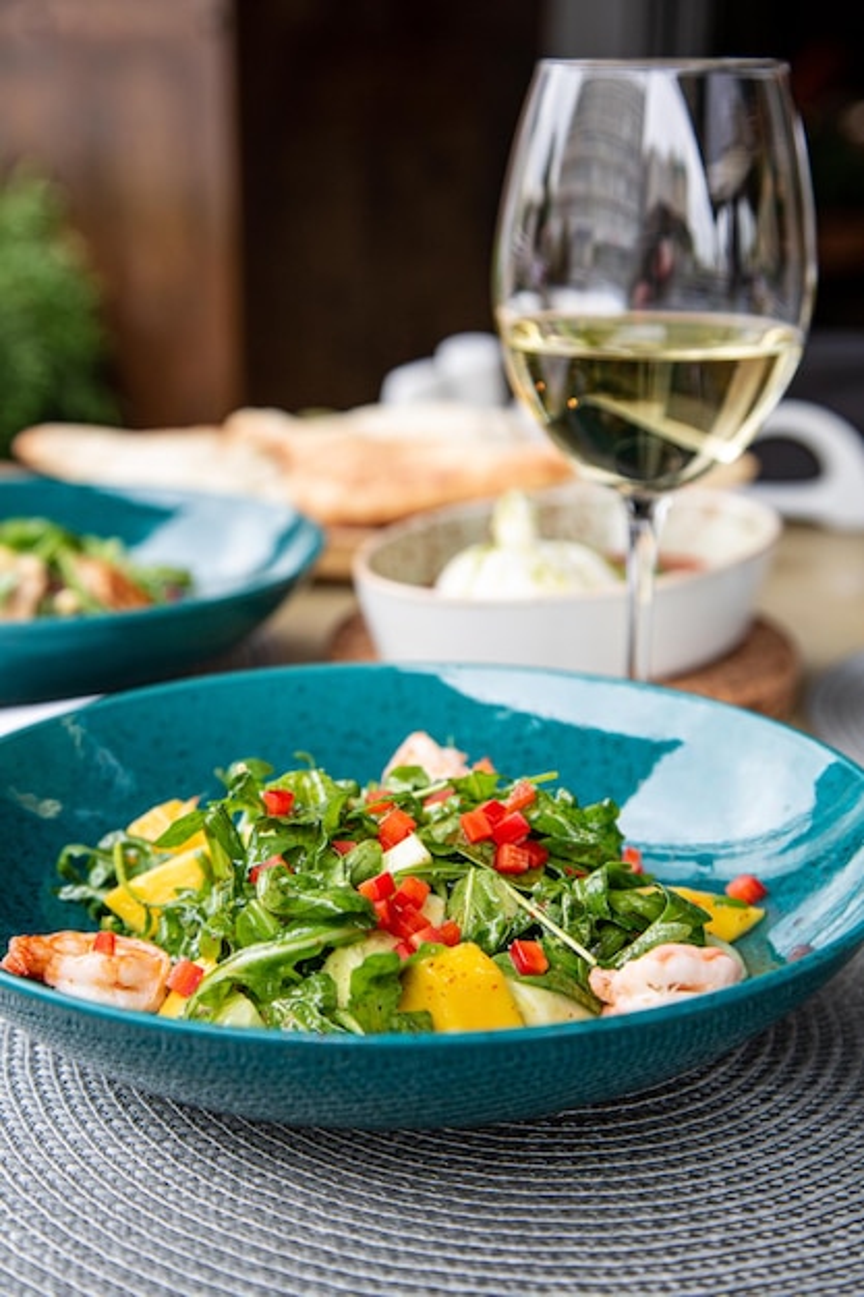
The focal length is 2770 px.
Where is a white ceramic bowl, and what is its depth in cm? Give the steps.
Location: (581, 616)
Edges: (361, 603), (767, 570)
Size in pixels = √((767 − 361)² + (603 − 570)²) = 407 px
Physical size ≈ 14.2 cm
Distance = focal length × physical size / size in pixels = 2770 × 14.2 / 407 = 96.6 cm
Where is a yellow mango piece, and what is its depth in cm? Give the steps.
Location: (461, 991)
Edges: (405, 974), (521, 1014)
Size in pixels = √((521 − 405)² + (1014 − 974)²) = 123 px
Physical size ≈ 2.8 cm
Distance = focal length × physical size / size in pixels = 2770 × 2.8 / 123 = 63.1 cm
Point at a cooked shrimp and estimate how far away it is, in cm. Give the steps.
Location: (666, 976)
Edges: (593, 991), (740, 960)
Size in pixels = √((740 − 593)² + (991 − 960)²) = 150 px
Physical size ≈ 3.5 cm
Distance = focal length × physical size / size in pixels = 2770 × 3.5 / 150 = 64.6 cm
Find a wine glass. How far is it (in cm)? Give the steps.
Location: (655, 276)
Edges: (630, 674), (668, 65)
Size in pixels = √((668 − 630)² + (674 − 65)²) = 610 px
Physical size ≈ 18.4 cm
Distance = focal length × physical size / size in pixels = 2770 × 18.4 / 610 = 83.6 cm
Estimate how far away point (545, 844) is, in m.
0.700
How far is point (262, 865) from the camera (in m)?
0.686
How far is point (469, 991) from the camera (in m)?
0.638
